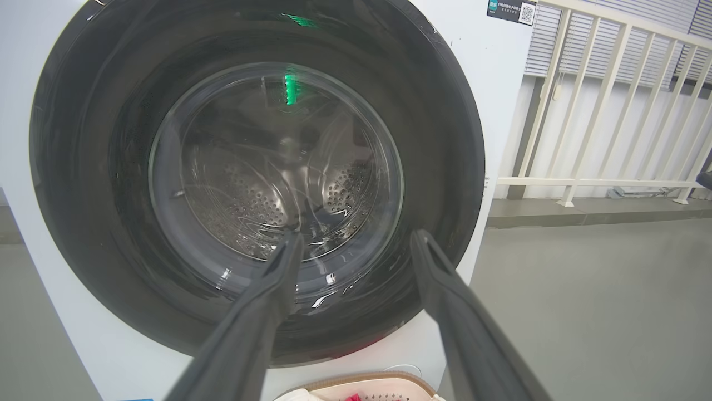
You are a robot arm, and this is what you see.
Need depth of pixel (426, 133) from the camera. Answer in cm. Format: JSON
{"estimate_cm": 31.6}
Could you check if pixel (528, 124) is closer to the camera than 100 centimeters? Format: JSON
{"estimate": false}
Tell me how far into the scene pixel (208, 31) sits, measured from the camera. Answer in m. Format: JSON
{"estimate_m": 0.242}
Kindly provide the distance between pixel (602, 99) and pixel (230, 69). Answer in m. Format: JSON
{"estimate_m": 1.993}
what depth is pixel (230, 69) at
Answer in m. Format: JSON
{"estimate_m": 0.273}
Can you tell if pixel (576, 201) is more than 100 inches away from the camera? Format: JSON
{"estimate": false}
